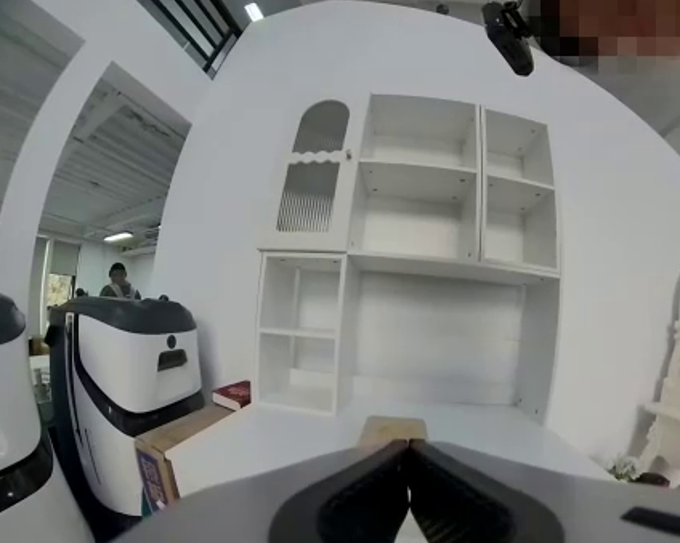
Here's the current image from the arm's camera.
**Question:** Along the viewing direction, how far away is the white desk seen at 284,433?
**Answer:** approximately 0.549m

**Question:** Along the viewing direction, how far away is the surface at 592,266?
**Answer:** approximately 0.709m

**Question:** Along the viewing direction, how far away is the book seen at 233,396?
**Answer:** approximately 0.873m

